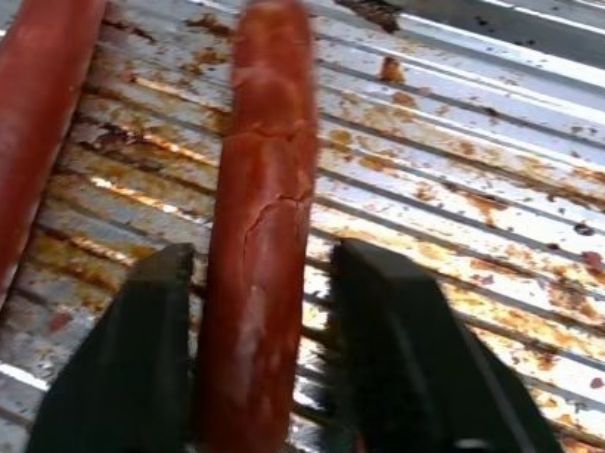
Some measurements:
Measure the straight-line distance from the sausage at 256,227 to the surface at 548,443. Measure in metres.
~0.049 metres

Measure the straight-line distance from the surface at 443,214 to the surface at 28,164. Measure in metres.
~0.076 metres

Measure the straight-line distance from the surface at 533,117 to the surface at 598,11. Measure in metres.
~0.028 metres

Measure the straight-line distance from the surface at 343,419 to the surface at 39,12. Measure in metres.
~0.093 metres

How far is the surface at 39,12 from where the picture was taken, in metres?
~0.107 metres

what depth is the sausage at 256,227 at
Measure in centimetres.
~9.3 centimetres

